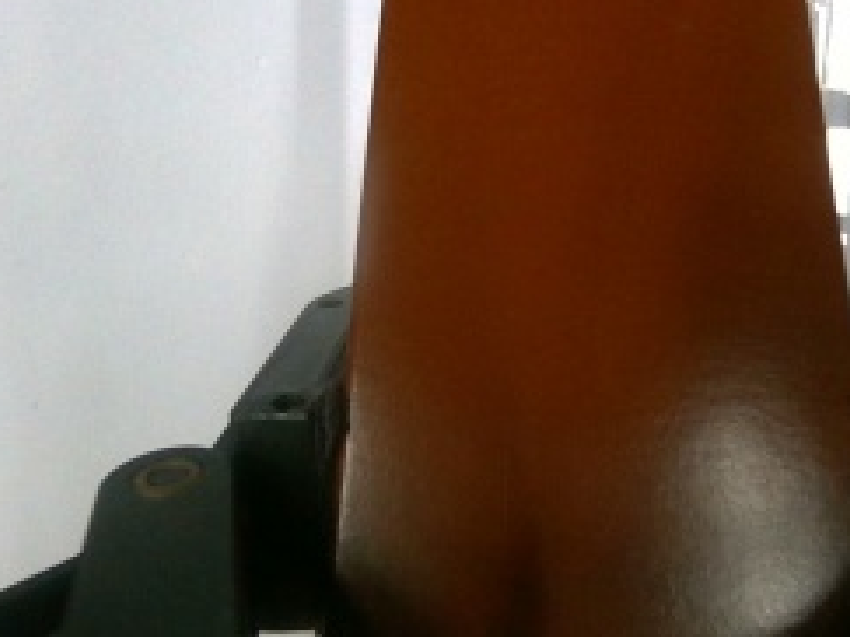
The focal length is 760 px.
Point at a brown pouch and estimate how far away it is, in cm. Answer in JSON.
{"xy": [606, 323], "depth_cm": 7.3}
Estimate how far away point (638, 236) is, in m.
0.07
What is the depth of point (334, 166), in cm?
19.2
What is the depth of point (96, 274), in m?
0.20
